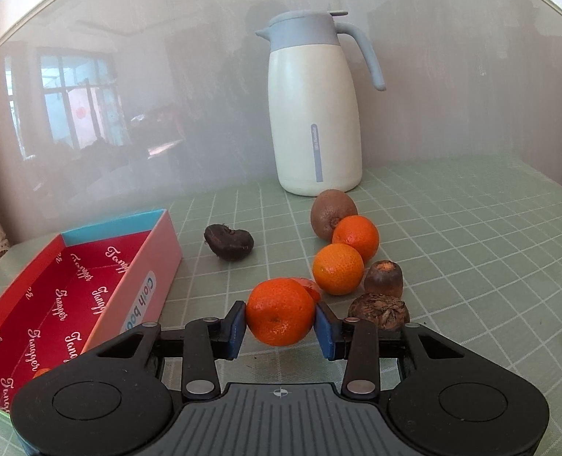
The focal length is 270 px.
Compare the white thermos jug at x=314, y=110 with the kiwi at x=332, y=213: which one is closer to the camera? the kiwi
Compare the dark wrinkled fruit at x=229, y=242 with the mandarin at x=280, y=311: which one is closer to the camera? the mandarin
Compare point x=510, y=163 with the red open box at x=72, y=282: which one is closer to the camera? the red open box at x=72, y=282
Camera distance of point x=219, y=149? approximately 45.2 centimetres
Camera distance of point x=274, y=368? approximately 15.2 centimetres
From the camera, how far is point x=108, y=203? approximately 46.9 centimetres
